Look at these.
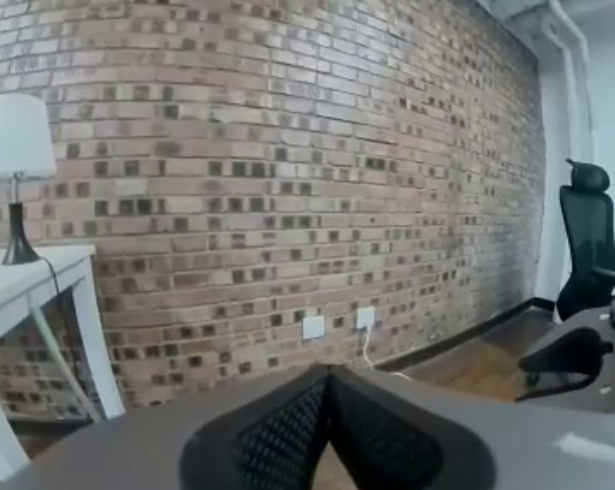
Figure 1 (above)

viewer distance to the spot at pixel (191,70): 0.72 m
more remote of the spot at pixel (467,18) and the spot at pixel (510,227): the spot at pixel (510,227)
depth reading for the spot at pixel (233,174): 0.84 m
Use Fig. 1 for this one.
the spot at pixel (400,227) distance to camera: 1.14 m
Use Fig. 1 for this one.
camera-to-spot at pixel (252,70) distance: 0.79 m
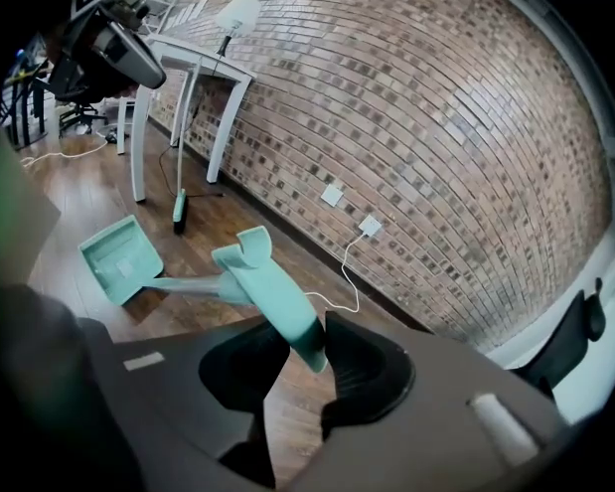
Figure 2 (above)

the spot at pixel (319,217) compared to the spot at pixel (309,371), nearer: the spot at pixel (309,371)
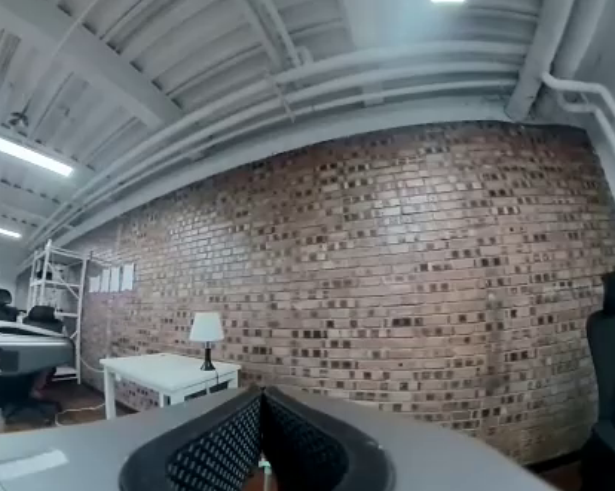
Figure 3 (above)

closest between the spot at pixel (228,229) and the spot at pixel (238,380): the spot at pixel (238,380)
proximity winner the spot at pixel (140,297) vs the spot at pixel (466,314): the spot at pixel (466,314)
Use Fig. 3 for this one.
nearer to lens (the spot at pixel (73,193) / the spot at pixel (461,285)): the spot at pixel (461,285)
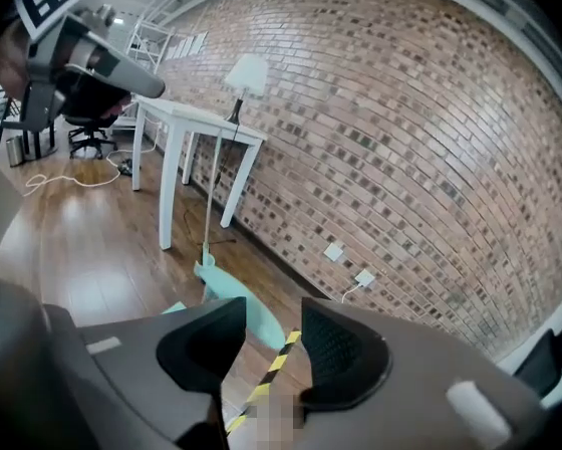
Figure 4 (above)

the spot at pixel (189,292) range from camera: 0.68 m
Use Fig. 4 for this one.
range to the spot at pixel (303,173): 0.87 m
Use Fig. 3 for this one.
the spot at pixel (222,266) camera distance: 1.63 m
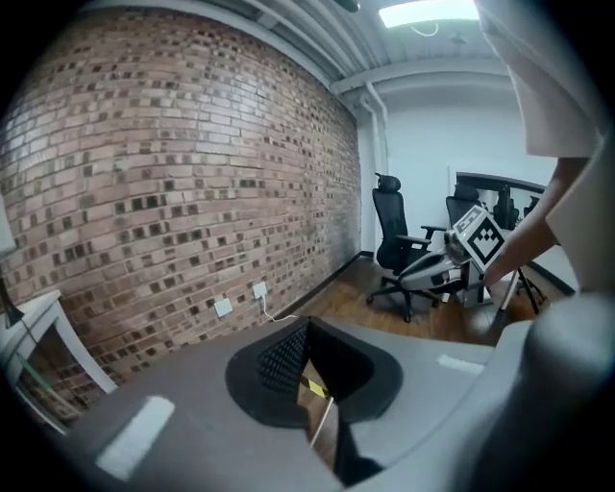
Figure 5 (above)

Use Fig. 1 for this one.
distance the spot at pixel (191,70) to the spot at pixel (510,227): 2.08 m
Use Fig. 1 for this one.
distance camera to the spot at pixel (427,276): 1.26 m
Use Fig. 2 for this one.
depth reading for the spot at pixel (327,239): 0.88 m
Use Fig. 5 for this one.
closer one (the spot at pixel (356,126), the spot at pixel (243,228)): the spot at pixel (243,228)
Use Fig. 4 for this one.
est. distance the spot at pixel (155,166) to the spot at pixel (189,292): 1.62 m
